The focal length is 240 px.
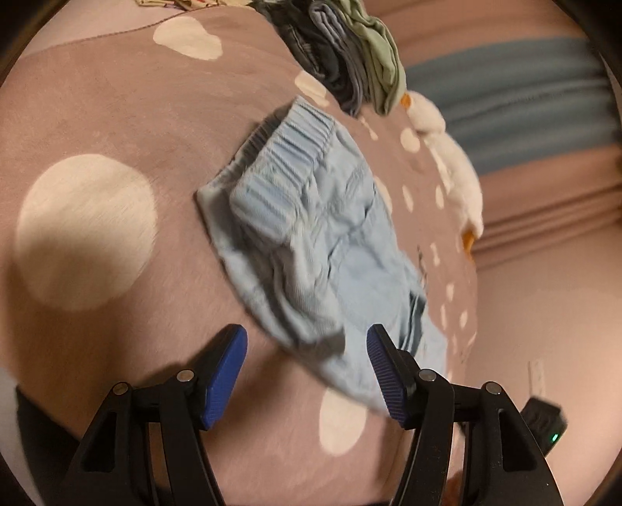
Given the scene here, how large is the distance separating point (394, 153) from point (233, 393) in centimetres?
56.8

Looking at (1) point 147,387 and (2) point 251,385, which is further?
(2) point 251,385

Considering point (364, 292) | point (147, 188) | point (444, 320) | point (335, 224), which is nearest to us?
point (147, 188)

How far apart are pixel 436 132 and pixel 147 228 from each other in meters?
0.953

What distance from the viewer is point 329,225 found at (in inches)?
5.82

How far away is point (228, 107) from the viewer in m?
0.136

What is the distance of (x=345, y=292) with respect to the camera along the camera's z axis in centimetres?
17.6

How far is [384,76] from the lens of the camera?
0.261 meters

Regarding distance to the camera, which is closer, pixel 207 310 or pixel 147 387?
pixel 147 387

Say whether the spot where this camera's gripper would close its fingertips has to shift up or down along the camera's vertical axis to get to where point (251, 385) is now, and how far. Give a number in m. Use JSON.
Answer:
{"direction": "down", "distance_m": 0.024}

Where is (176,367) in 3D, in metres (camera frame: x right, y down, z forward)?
(-0.054, 0.041, 0.080)

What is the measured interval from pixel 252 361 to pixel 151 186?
0.317ft

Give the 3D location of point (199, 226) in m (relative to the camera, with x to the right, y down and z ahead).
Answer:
(-0.053, -0.019, 0.104)

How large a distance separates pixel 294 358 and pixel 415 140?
2.011 ft

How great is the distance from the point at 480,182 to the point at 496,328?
0.938 metres

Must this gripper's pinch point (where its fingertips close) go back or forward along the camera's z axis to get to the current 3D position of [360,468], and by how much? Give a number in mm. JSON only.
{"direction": "forward", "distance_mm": 21}

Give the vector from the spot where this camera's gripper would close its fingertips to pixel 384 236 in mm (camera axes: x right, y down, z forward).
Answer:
(65, -61, 71)

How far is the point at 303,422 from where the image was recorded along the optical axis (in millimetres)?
122

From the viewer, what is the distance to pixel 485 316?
4.151ft

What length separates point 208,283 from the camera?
102 millimetres

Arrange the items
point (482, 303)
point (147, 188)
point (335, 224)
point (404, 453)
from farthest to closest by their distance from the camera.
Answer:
point (482, 303), point (404, 453), point (335, 224), point (147, 188)

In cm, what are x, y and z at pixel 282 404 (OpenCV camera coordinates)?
(-1.5, 7.6, 11.4)

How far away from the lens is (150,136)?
0.289 ft

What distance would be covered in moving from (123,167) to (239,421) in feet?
0.422

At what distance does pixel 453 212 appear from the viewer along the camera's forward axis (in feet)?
2.585

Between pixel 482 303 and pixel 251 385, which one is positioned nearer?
pixel 251 385

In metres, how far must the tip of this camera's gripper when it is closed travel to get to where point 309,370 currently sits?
0.030
